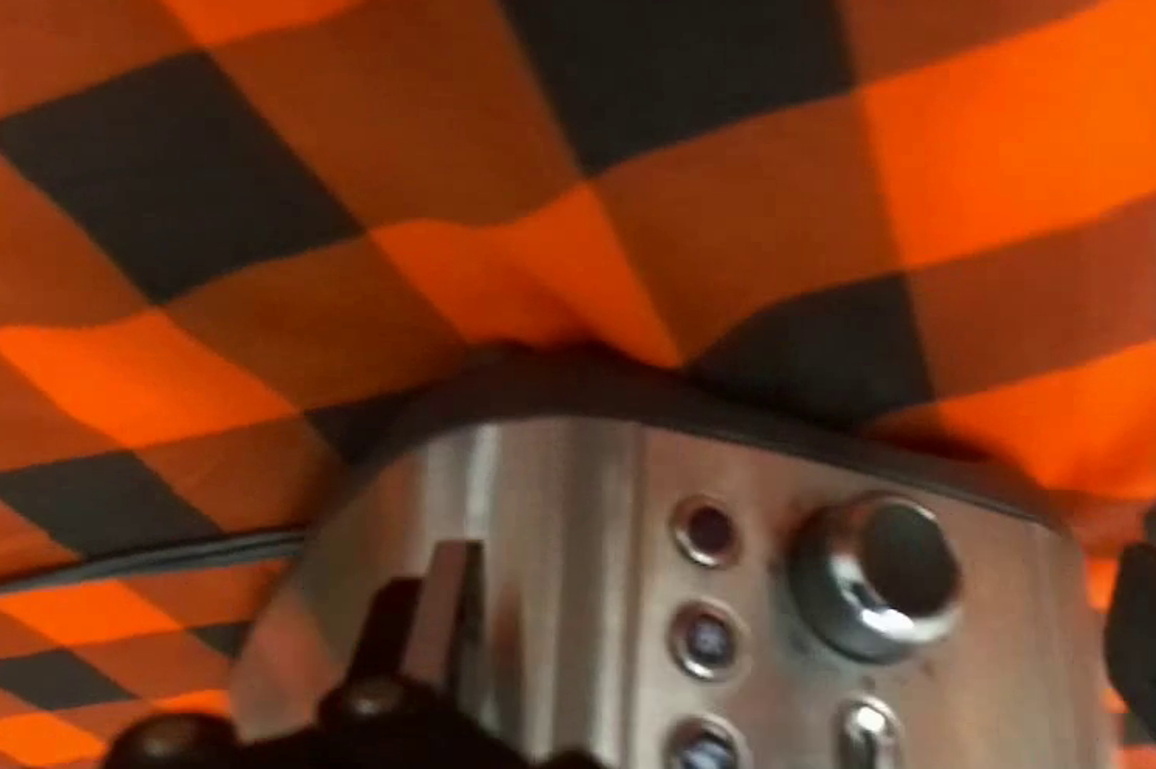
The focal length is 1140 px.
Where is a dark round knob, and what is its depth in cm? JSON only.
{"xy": [877, 579], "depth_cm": 16.7}
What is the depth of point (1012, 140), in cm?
14.9
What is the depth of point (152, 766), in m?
0.103
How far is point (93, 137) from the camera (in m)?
0.156
